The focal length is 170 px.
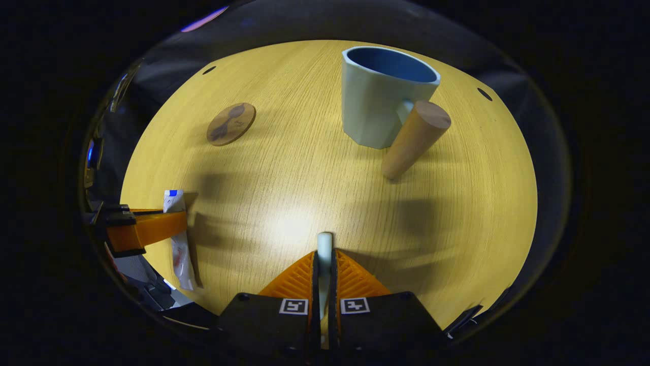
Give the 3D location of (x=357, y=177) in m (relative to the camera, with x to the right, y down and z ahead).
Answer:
(0.031, -0.011, 0.159)

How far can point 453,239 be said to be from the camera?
0.426ft

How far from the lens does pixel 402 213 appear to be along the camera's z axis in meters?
0.145

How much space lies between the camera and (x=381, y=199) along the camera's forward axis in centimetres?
15.1

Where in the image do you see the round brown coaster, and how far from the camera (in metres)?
(231, 123), 0.190 metres

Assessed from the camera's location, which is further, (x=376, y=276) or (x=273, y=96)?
(x=273, y=96)

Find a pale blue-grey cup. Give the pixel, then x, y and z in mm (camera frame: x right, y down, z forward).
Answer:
[376,107], at (38, -68, 104)

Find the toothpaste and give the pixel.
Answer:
[181, 254]

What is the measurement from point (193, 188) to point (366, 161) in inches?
8.91

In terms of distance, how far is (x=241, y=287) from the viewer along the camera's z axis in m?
0.134

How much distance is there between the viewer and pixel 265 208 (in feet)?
0.516

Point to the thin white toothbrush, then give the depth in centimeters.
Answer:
[324,242], 13.6 centimeters

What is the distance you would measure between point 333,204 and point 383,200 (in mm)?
48

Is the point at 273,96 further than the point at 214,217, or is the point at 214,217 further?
the point at 273,96

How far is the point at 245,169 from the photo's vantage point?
6.72 inches

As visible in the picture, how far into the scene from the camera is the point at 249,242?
0.487 feet

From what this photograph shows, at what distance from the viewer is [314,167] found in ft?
0.542

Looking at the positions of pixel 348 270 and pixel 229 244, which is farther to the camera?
pixel 229 244

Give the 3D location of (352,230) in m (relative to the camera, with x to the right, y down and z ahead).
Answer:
(0.025, 0.045, 0.145)

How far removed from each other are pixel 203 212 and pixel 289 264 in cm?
12.9

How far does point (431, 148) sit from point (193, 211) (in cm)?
31.3
